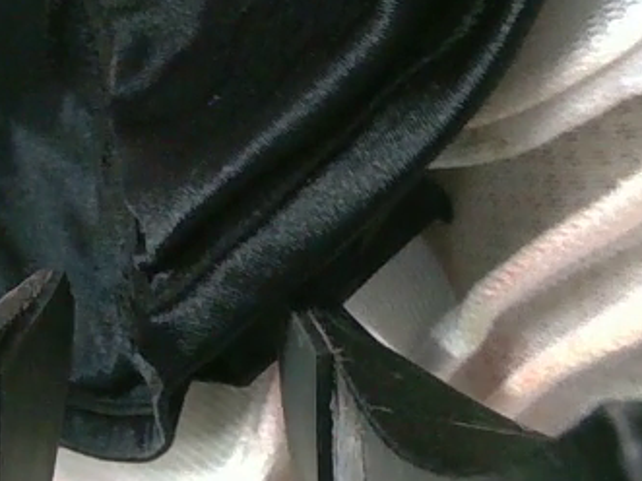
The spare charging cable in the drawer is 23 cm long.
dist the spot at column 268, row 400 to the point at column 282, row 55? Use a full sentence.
The estimated distance from the point at column 282, row 55 to the spot at column 268, row 400 is 7.1 cm.
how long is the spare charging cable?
The spare charging cable is 23 cm long.
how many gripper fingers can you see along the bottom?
Two gripper fingers are visible.
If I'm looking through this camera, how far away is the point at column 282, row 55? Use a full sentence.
The point at column 282, row 55 appears at a camera distance of 12.7 cm.
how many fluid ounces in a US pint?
16 US fluid ounces
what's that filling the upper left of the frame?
It's a shiny black piece of cloth with a seam, possibly a garment.
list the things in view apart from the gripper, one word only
Fabrics
